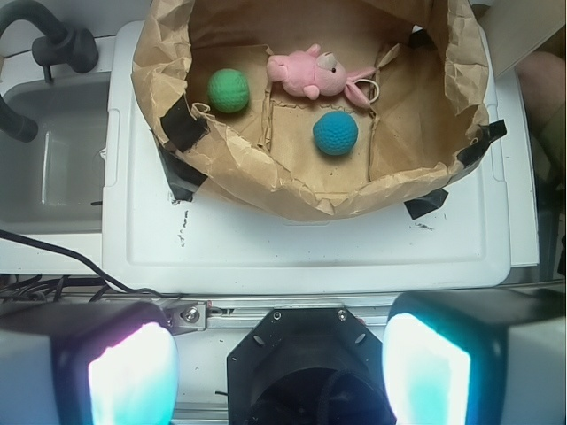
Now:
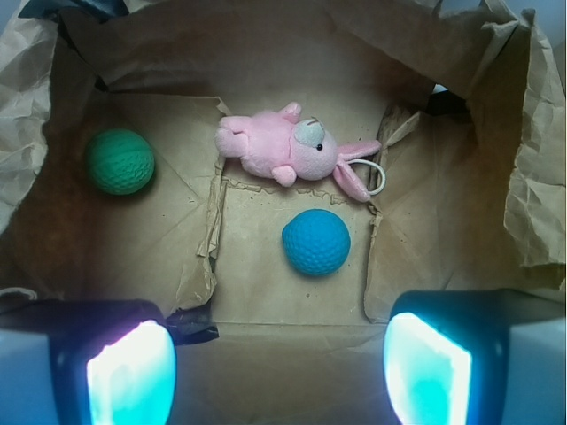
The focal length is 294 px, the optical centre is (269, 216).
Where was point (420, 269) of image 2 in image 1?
[409, 154]
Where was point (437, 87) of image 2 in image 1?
[414, 27]
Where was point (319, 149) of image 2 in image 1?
[333, 71]
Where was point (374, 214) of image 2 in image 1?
[373, 117]
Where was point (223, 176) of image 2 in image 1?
[271, 98]
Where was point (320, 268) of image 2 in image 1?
[338, 148]
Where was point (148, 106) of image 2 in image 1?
[217, 56]
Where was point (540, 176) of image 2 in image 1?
[461, 60]
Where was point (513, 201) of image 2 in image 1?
[448, 78]
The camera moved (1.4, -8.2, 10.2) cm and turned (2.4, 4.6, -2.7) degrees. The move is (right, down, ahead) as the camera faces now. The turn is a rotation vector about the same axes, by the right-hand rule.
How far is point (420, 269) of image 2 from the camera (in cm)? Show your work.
In image 1: (409, 154)
Lens distortion: small
Without the rotation = (409, 154) rotated by (-2.4, -4.6, 2.7) degrees = (382, 174)
Shift in y = 174 - 269 = -95 px
Pixels from centre = 174 - 216 = -42 px
Depth = (focal length × move down - pixels from centre × move ahead) / shift = (294 × (-8.2) - (-42) × 10.2) / (-95) = (-2410.8 - (-428.4)) / (-95) = -1982.4 / (-95) = 20.9 cm
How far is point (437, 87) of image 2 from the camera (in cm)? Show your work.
In image 1: (414, 27)
Lens distortion: too large to triangulate
Depth ≈ 20.0 cm
